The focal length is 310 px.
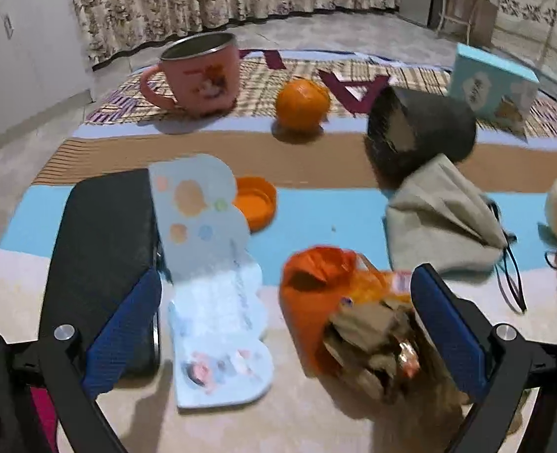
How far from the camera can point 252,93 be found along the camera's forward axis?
0.311 m

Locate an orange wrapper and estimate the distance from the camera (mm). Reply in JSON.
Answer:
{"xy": [319, 289], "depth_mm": 143}

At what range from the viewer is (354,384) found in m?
0.121

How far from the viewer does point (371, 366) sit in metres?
0.113

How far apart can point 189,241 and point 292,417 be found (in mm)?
112

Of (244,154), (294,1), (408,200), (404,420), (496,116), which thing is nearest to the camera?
(404,420)

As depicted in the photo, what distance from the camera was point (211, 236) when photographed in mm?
177

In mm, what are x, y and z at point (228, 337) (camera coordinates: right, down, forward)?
(-26, 59, 152)

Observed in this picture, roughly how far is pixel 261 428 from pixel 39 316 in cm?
15.4

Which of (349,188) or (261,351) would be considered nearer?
(261,351)

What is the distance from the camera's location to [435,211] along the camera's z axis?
0.176 m

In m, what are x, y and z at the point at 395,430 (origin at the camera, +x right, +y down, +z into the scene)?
(0.055, 0.103, 0.118)

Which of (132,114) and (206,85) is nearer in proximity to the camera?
(206,85)

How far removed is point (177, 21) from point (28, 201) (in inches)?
82.76

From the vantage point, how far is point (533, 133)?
10.53 inches

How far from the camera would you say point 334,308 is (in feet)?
0.433

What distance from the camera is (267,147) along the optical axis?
252mm

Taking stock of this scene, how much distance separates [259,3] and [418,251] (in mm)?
2429
